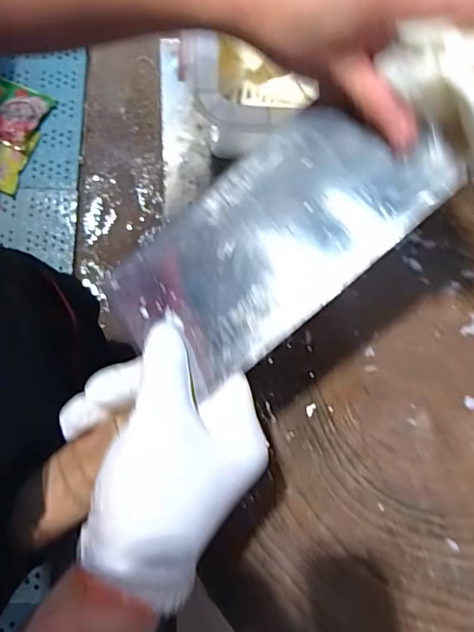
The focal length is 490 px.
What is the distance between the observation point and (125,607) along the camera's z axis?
0.232 m

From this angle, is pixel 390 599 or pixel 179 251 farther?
pixel 390 599

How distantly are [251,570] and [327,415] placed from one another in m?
0.115

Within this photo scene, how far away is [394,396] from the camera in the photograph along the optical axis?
0.404 m

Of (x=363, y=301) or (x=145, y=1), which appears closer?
(x=145, y=1)

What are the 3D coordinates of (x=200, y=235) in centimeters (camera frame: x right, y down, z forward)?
(-2.3, -5.1, 29.0)

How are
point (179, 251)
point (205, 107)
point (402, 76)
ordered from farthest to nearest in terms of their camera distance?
point (205, 107) > point (179, 251) > point (402, 76)

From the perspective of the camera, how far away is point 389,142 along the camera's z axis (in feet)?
0.881

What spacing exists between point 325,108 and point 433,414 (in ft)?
0.786

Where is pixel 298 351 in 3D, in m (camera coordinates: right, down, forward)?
(0.042, 0.021, 0.396)

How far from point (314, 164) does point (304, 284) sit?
0.240ft

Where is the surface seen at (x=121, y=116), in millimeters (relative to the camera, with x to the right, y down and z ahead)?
(-320, -558, 1248)

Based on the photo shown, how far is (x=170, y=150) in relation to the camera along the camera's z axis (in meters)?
0.507

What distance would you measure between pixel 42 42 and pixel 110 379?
21.5 cm

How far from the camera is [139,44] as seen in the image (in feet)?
4.002

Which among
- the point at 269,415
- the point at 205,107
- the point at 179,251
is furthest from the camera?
the point at 269,415

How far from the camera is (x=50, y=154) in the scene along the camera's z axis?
1.202m

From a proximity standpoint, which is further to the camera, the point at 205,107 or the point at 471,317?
the point at 471,317

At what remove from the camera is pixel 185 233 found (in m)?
0.292

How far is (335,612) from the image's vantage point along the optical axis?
382mm

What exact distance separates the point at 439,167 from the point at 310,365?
18.1 cm

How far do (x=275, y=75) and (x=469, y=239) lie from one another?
9.19 inches

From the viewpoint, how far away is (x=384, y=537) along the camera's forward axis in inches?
15.51
